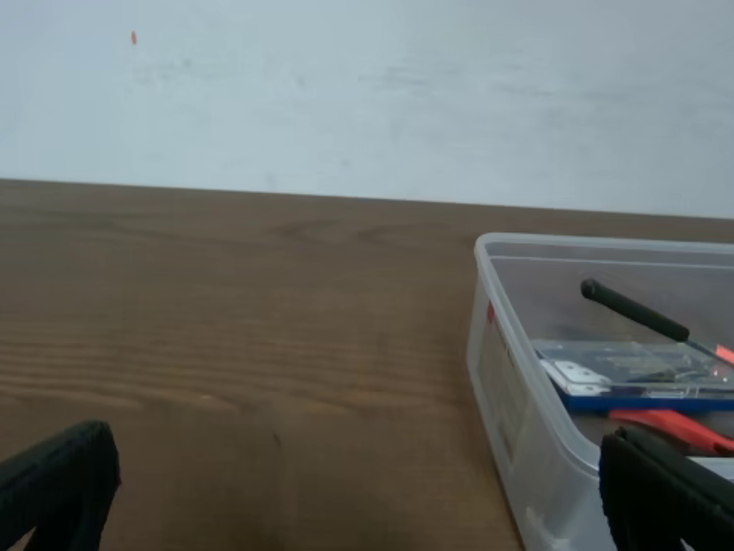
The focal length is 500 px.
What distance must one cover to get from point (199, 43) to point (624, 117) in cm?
47.3

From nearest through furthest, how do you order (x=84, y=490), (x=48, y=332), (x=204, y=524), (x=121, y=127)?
(x=84, y=490) < (x=204, y=524) < (x=48, y=332) < (x=121, y=127)

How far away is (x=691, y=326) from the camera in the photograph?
38.6cm

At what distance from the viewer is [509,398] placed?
0.876 ft

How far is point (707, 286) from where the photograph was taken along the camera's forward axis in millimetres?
365

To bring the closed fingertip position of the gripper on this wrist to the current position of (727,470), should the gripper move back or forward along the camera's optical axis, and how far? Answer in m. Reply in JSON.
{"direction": "forward", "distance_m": 0.091}

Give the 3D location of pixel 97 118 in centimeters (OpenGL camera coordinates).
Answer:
(-30.2, 17.5, -54.7)

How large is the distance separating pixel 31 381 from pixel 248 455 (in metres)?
0.158

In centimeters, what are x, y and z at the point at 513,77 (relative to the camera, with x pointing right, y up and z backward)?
(15.8, 21.4, -53.7)

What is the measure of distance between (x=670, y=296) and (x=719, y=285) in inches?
1.40

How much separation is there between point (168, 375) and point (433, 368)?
185mm

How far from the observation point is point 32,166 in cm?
57.5

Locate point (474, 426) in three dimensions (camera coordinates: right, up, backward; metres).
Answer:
(0.069, -0.097, -0.320)

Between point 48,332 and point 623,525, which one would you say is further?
point 48,332

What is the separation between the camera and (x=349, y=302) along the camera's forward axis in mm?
426

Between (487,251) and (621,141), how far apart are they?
36.7 centimetres

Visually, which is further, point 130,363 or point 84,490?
point 130,363

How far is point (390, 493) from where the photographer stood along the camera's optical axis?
274 millimetres

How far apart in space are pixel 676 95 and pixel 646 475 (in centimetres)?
60.7

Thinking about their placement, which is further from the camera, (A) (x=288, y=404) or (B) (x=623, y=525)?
(A) (x=288, y=404)

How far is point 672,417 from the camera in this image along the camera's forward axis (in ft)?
1.008

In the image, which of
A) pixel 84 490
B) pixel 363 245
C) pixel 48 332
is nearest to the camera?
pixel 84 490

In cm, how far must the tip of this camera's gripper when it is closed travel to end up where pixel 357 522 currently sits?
18.8

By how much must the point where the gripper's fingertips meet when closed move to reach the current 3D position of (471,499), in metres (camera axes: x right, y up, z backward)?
(0.060, -0.090, -0.179)

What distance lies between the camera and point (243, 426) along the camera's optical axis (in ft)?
1.001

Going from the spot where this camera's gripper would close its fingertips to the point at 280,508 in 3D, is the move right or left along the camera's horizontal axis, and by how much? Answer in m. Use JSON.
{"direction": "left", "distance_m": 0.044}

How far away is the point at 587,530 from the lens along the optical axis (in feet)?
0.708
